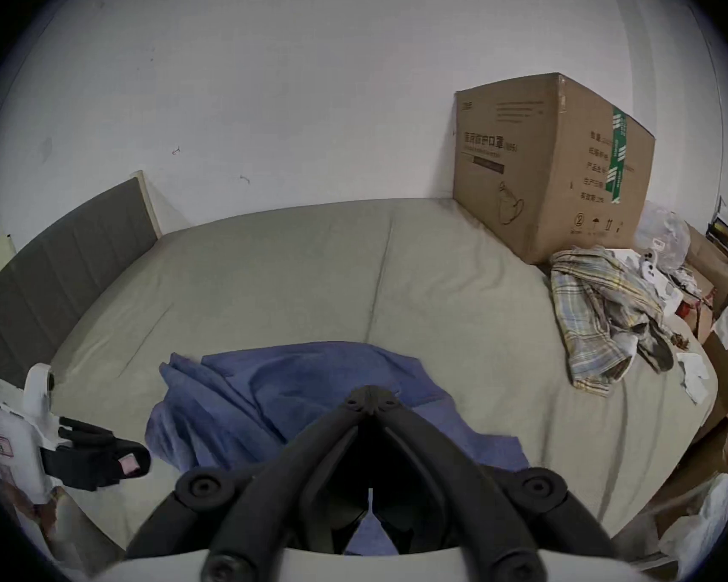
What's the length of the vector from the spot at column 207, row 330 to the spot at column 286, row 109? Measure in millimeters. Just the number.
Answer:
872
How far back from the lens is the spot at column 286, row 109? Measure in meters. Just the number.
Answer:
0.76
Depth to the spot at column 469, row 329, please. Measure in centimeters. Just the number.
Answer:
38
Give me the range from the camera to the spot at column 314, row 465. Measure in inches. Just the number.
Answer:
2
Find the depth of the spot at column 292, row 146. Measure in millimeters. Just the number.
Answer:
851
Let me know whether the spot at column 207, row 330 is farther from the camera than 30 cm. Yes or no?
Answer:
Yes.
